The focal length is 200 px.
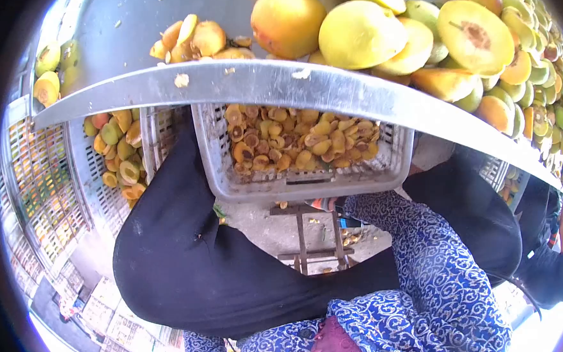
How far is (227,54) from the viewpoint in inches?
4.72

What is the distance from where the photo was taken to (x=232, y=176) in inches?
15.33

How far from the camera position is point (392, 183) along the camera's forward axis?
313mm

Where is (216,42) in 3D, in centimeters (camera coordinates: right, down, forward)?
(-5.1, -9.9, 11.7)

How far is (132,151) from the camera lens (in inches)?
14.51

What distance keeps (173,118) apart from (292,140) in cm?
28.4

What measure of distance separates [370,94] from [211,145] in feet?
0.890

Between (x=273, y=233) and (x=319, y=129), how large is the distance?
1.609 ft

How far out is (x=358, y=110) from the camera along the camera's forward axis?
0.343 feet

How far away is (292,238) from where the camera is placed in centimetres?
72.4

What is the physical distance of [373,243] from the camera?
723mm

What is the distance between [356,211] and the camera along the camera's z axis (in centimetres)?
39.0

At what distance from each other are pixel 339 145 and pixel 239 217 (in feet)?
1.533

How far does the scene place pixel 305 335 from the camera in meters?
0.175

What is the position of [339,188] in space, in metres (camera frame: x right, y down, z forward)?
(0.098, 0.021, 0.326)

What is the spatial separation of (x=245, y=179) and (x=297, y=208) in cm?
30.0

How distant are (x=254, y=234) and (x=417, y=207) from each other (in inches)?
22.96

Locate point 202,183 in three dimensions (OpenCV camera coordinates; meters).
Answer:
(-0.139, 0.012, 0.328)
